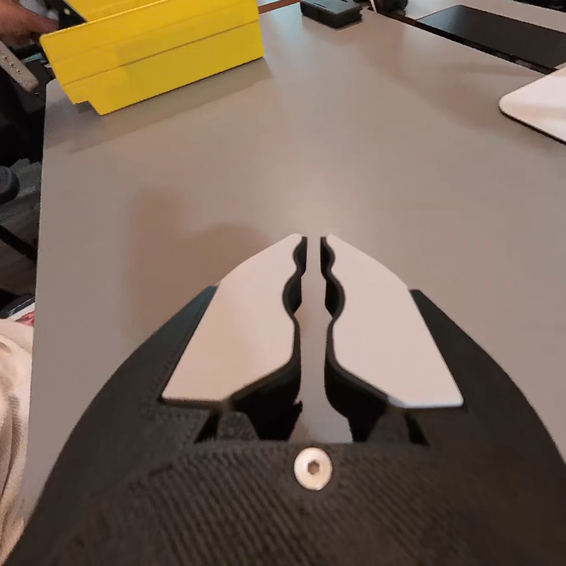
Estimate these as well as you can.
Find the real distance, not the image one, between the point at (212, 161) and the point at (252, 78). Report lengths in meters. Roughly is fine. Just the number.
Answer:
0.20
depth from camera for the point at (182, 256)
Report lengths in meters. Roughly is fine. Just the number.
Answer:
0.27
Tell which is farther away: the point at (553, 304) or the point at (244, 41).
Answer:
point at (244, 41)
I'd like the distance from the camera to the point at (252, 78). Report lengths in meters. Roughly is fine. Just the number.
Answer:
0.44
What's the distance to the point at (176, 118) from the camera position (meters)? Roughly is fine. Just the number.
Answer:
0.41
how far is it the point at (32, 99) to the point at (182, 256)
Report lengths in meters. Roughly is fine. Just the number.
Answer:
0.99
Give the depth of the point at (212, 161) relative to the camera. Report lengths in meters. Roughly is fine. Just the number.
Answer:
0.34
